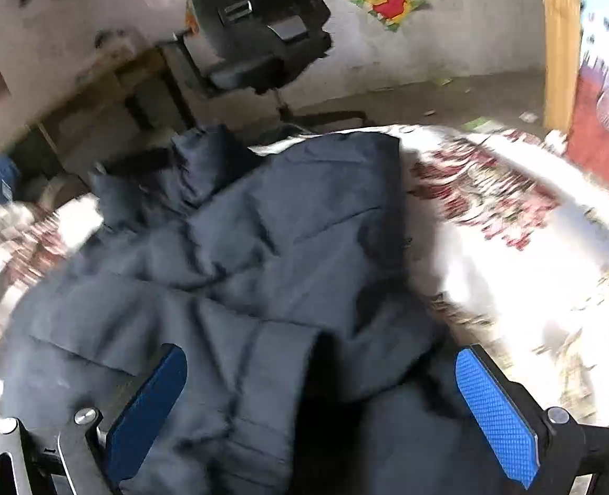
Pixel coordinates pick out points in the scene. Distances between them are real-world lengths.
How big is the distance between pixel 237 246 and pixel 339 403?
14.2 cm

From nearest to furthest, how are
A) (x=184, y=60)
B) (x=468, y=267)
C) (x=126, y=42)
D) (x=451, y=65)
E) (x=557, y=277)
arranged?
(x=557, y=277) → (x=468, y=267) → (x=184, y=60) → (x=126, y=42) → (x=451, y=65)

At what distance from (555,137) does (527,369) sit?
127.0 cm

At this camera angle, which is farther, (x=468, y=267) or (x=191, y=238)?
(x=191, y=238)

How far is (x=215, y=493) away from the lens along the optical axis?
0.475 feet

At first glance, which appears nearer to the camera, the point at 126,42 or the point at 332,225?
the point at 332,225

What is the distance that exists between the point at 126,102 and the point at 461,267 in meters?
2.01

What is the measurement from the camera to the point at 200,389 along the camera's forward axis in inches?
7.23

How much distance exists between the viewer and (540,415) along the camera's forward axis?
0.06 m

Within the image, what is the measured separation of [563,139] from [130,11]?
2.19 metres

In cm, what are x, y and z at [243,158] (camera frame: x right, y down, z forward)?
(-7.1, -10.2, 35.8)

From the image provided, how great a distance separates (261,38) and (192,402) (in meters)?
0.93

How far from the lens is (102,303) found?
0.704 ft

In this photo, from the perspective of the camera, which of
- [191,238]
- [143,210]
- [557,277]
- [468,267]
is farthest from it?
[143,210]

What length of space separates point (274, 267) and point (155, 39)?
1.82 meters

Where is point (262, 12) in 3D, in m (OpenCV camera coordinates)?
(-0.130, -0.683, 0.750)

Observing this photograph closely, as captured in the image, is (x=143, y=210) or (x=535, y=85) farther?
(x=535, y=85)

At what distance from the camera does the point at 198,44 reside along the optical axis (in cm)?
145.0

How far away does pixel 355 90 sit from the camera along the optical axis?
167.3 cm

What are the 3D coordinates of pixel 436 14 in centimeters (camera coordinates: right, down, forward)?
(69.4, -127.5, 130.3)

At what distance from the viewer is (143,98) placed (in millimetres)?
1607

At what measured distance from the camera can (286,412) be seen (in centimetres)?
16.0

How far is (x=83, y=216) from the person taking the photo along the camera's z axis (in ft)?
1.60
